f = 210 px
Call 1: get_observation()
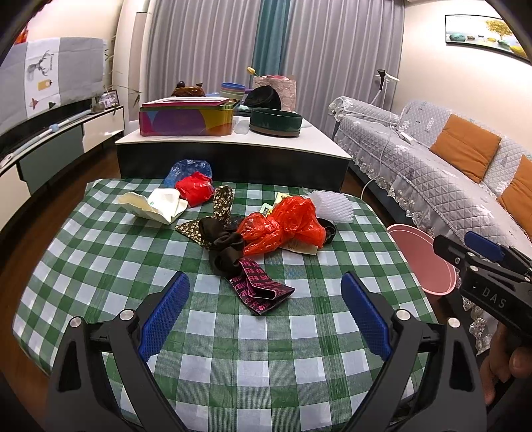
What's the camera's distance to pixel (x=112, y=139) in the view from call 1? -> 1495 millimetres.
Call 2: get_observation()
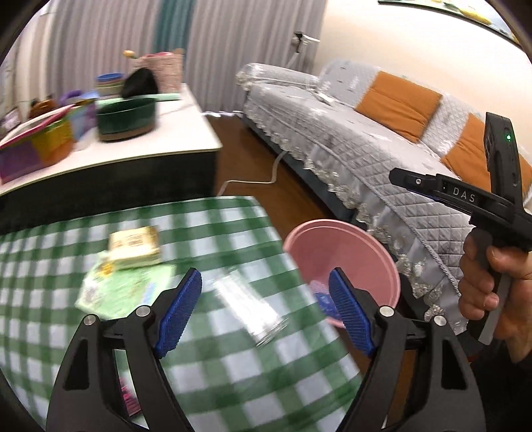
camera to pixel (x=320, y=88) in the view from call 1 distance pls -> 1881 millimetres.
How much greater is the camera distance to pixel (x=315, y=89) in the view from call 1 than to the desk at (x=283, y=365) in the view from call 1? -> 1714 millimetres.
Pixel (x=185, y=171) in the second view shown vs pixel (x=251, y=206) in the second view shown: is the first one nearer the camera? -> Yes.
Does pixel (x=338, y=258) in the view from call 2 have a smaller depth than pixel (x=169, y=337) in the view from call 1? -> No.
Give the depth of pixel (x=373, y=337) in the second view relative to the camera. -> 62 millimetres.
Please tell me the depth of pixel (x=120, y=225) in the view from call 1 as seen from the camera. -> 303 millimetres.
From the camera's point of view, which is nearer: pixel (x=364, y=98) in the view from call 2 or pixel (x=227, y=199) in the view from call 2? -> Pixel (x=227, y=199) in the view from call 2.
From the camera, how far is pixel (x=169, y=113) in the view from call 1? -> 391 millimetres.
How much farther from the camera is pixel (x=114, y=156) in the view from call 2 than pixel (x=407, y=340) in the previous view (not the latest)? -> 191 millimetres.
